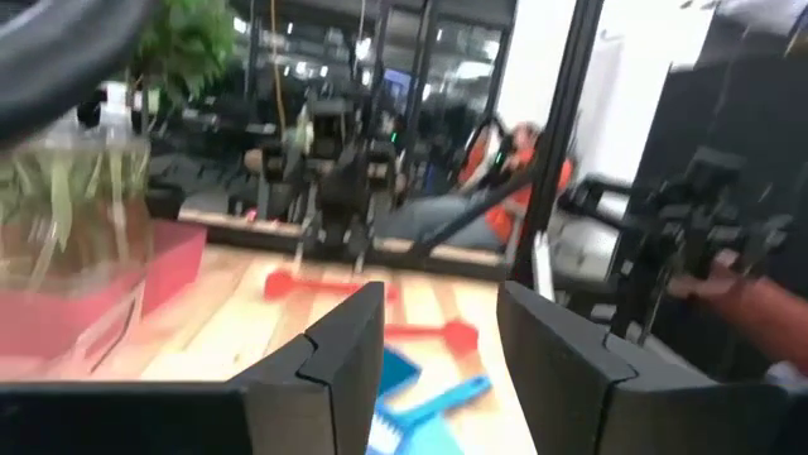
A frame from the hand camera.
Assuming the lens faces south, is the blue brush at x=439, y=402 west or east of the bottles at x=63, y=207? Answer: west
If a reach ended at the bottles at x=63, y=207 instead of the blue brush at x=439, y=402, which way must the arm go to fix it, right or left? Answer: right
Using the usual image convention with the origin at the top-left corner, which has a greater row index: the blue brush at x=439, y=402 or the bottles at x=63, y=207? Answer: the blue brush
